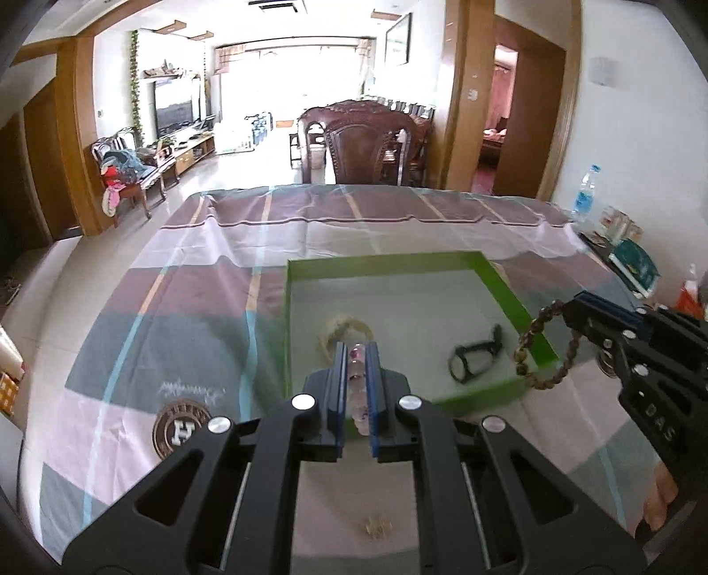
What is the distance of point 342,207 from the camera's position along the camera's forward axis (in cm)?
61.7

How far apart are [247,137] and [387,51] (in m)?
2.823

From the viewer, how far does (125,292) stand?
35.7 cm

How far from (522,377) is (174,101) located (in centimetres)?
494.1

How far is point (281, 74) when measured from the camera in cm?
406.1

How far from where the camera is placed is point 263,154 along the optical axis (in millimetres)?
3798

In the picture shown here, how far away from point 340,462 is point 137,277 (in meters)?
0.463

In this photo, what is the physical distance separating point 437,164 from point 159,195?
3177 mm

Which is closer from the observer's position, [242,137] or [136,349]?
[136,349]

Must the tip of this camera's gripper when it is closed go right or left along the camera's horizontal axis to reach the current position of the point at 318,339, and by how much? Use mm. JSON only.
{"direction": "left", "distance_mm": 44}

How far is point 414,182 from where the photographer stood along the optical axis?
2593 millimetres

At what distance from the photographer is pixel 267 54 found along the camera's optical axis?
12.270 feet

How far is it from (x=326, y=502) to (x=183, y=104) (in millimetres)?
5162

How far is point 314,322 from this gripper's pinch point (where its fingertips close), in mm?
219

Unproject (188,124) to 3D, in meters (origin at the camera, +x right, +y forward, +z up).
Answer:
(-2.869, 3.465, 2.697)

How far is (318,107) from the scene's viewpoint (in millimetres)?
836

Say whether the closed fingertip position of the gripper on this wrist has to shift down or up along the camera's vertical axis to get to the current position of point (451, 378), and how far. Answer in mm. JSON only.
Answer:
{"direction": "down", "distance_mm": 79}

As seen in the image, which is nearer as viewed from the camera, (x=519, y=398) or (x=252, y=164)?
(x=519, y=398)

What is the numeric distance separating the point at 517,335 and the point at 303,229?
1.387ft

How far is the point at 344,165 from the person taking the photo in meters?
0.962

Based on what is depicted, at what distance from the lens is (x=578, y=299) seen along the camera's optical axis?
11.6cm

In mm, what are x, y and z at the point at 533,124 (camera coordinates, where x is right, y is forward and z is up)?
(1965, 2139, 1708)

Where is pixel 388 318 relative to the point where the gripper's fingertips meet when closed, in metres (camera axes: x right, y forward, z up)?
(0.045, 0.227, -0.015)

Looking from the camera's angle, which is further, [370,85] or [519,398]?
[370,85]

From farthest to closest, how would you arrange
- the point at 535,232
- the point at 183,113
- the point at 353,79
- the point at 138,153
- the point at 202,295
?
1. the point at 353,79
2. the point at 183,113
3. the point at 138,153
4. the point at 535,232
5. the point at 202,295

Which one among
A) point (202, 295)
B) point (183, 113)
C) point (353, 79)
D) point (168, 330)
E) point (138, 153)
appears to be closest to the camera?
point (168, 330)

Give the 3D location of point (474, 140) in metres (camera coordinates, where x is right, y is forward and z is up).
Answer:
(1.002, 1.911, 1.177)
